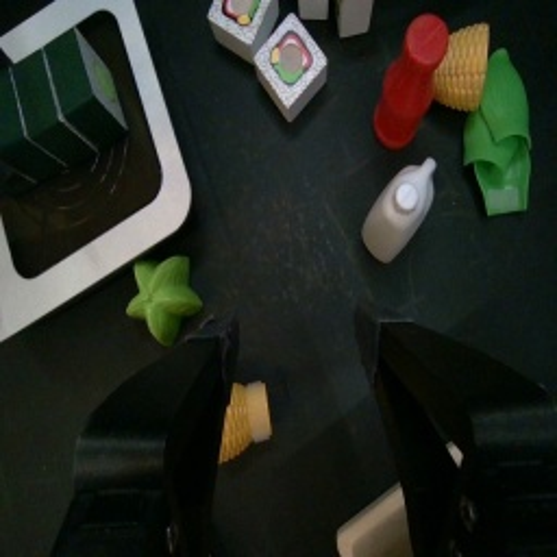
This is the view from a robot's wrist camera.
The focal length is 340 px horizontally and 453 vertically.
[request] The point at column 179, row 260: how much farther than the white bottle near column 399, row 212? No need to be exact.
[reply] 54 millimetres
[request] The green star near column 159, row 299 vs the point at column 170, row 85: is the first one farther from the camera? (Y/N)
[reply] N
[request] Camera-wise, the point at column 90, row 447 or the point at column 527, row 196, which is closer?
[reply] The point at column 90, row 447
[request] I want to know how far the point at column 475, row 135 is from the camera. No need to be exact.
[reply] 225 millimetres
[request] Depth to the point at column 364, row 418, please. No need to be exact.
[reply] 230 millimetres
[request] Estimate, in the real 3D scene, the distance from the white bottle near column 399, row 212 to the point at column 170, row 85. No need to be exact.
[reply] 191 millimetres
